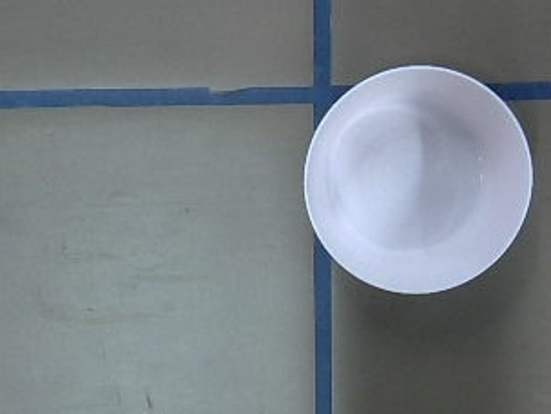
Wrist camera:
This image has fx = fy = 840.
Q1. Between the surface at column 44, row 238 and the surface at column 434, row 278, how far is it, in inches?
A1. 9 inches.

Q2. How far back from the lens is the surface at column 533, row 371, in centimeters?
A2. 50 centimeters.

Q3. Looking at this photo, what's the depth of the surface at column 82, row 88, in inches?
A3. 19 inches.

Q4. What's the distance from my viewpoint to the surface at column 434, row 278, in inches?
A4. 18 inches.

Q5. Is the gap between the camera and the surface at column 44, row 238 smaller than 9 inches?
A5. No.

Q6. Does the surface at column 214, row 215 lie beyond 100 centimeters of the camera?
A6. No.

